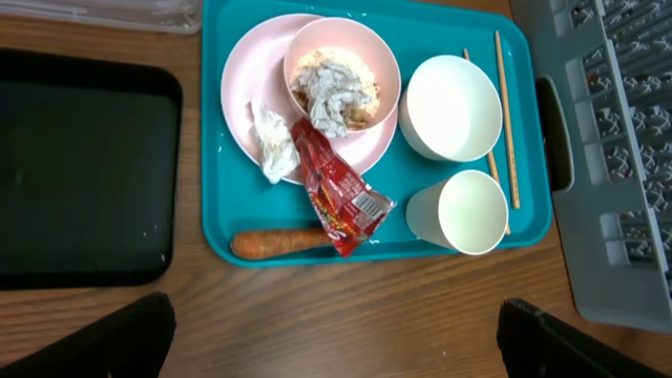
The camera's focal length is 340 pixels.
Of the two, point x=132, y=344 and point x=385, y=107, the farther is point x=385, y=107.
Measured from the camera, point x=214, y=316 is 31.8 centimetres away.
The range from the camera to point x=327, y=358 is 34.2 centimetres.
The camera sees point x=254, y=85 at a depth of 34.9 centimetres.
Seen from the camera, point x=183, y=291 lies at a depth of 31.4 centimetres.
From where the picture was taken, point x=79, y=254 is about 29.3 centimetres away.
